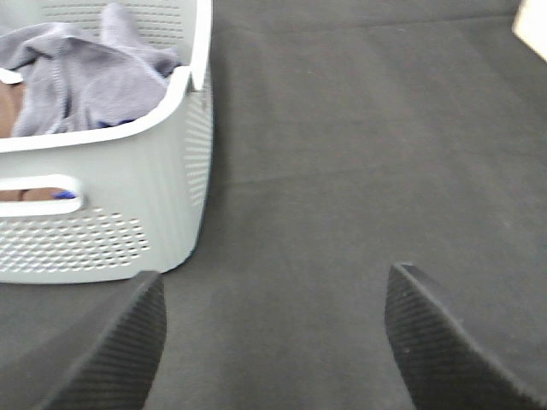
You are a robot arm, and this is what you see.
**How far away does the towel @ <85, 78> sit from the point where this was shot?**
That's 43.5 centimeters.

**How far away does the spot at <392, 390> sit from the point where this was shot?**
That's 33.7 centimeters.

**How far away does the spot at <453, 145> sit from the point where this was shot?**
That's 52.3 centimeters.

**How far away does the spot at <372, 256> sit from the point where this was shot?**
That's 41.6 centimeters.

**How far away does the grey perforated basket @ <127, 196> sit from the point where this was shot?**
That's 29.6 centimeters.

**How far away does the spot at <481, 92> sit from the point where this was shot?**
That's 59.5 centimeters.

**Looking at this photo, what's the depth of the spot at <477, 95>?**
About 59.2 centimeters from the camera.

